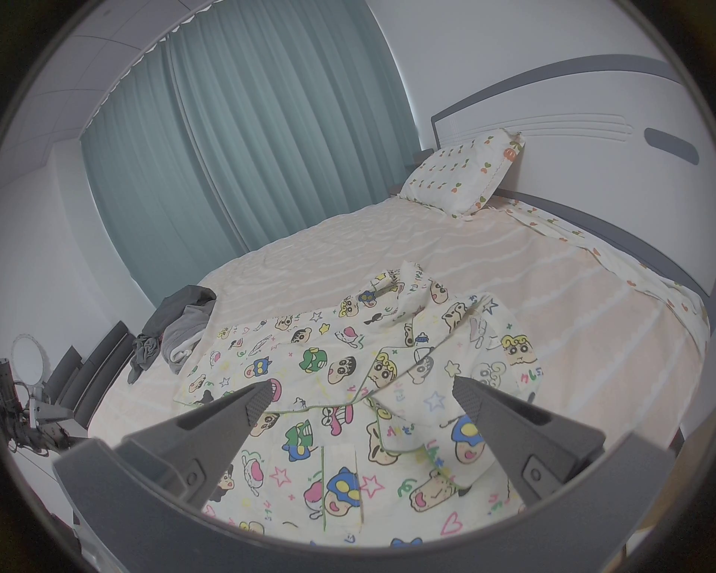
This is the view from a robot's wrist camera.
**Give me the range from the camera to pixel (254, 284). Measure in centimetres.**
70.7 cm

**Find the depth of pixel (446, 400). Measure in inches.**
7.0 in

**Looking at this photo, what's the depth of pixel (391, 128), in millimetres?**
1234 mm

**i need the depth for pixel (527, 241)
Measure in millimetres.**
355 mm

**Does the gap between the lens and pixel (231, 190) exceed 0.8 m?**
Yes

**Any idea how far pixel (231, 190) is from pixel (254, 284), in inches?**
45.7 in

